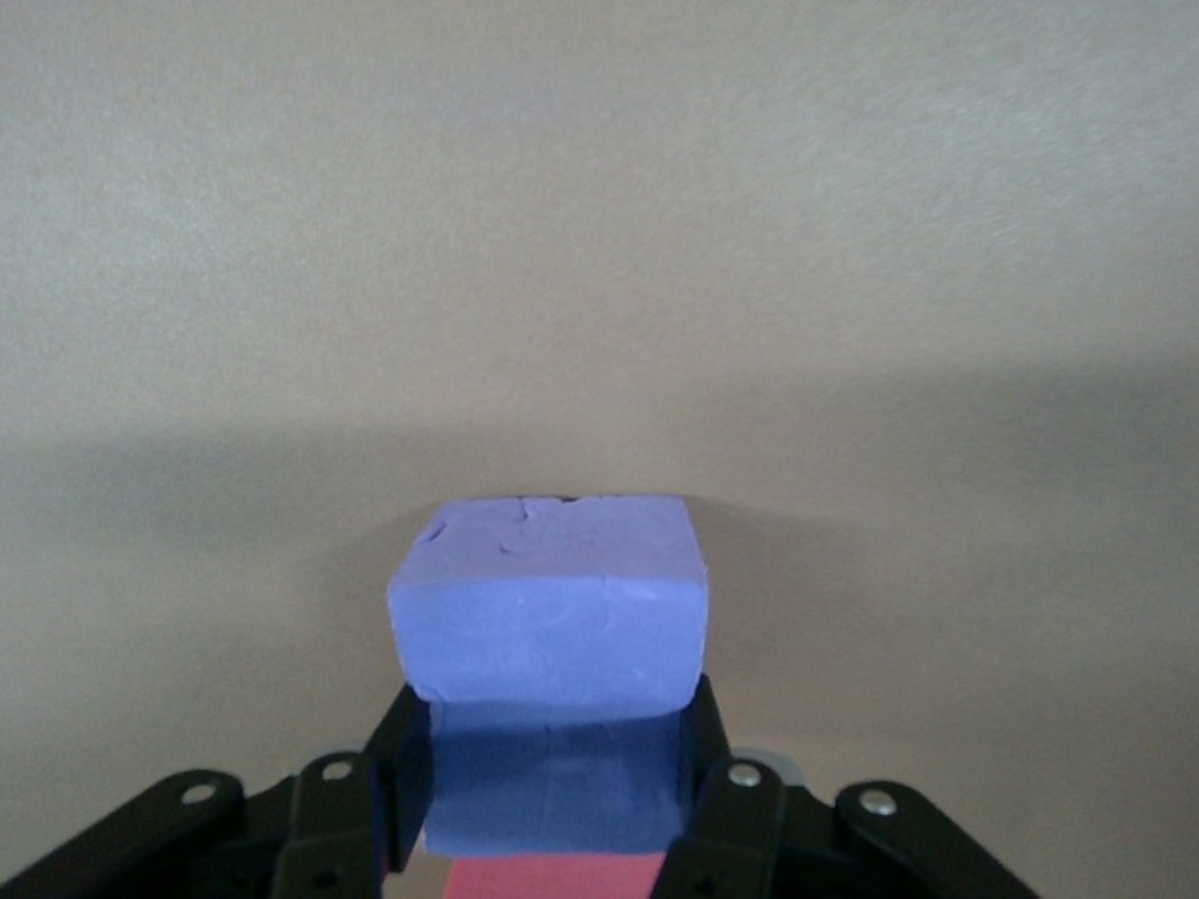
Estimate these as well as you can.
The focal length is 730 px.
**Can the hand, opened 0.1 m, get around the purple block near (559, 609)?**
Yes

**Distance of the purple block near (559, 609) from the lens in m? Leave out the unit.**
0.131

